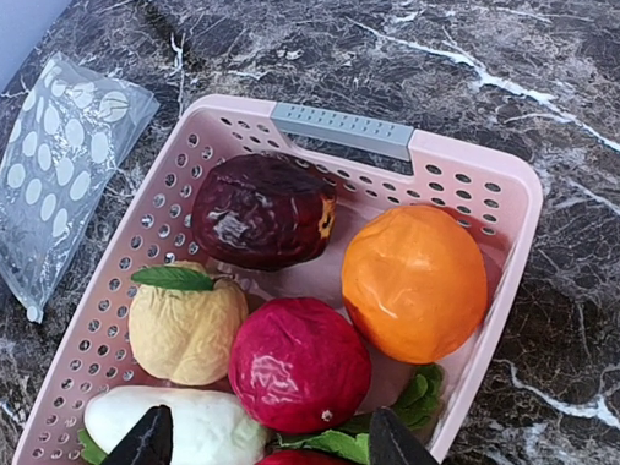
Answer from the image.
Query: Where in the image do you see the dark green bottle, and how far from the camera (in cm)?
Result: Not in the image.
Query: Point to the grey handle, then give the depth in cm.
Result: (342, 130), 20.0 centimetres
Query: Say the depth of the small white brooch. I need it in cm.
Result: No small white brooch visible.
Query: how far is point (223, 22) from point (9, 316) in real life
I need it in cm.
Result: Approx. 41.0 centimetres.
